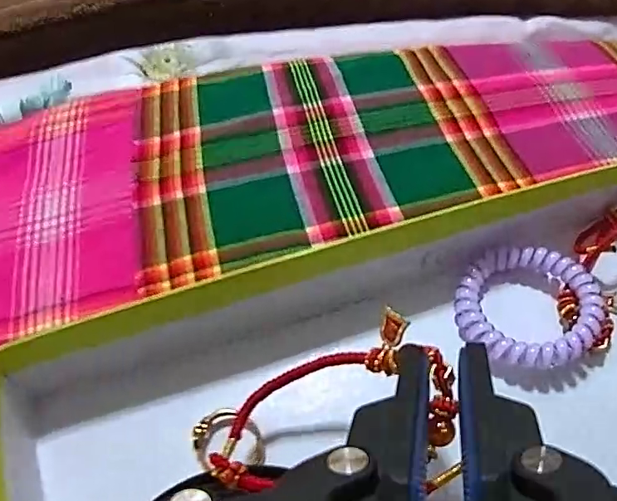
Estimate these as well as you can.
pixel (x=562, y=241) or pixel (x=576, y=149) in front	pixel (x=562, y=241)
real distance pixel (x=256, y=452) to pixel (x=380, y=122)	0.161 m
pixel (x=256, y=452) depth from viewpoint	0.149 m
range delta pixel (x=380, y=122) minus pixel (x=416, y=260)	0.068 m
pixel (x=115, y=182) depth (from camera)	0.222 m
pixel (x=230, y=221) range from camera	0.207 m
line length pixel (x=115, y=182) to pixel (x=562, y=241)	0.196 m
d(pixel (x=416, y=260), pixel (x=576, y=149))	0.124 m
